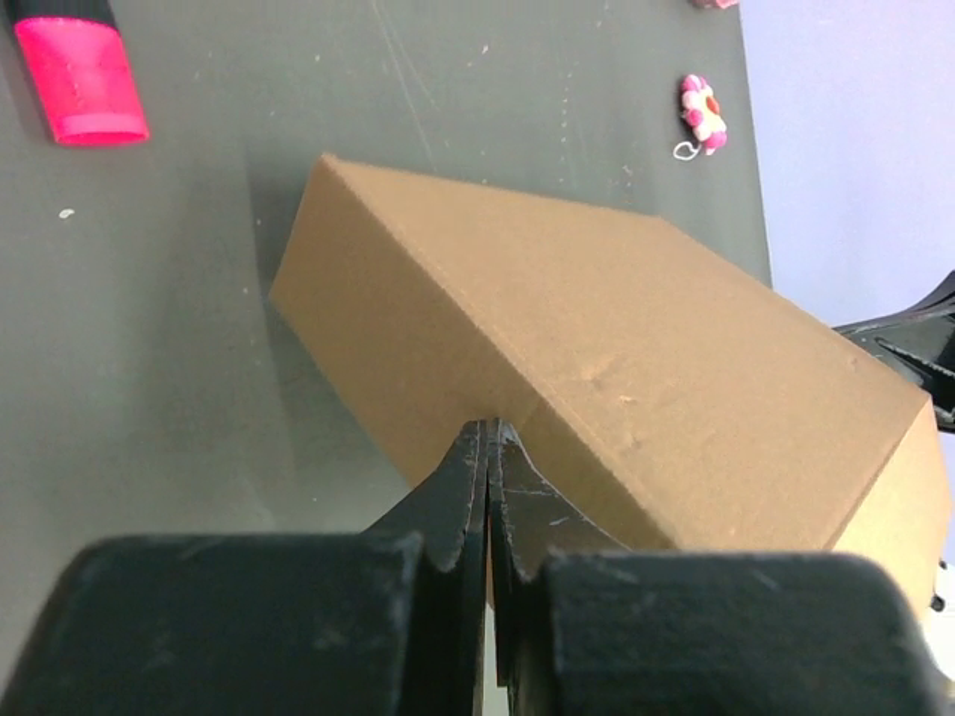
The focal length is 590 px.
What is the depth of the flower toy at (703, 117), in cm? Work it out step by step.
Actual span ≈ 6.9 cm
Opposite edges: (686, 78), (717, 148)
Span in the image = √((717 − 686)² + (148 − 78)²) = 77 px
Depth = focal length × actual span ÷ span in the image = 590 × 6.9 ÷ 77 = 52.9 cm
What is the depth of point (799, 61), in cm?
67.3
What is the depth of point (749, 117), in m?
0.660
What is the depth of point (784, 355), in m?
0.241
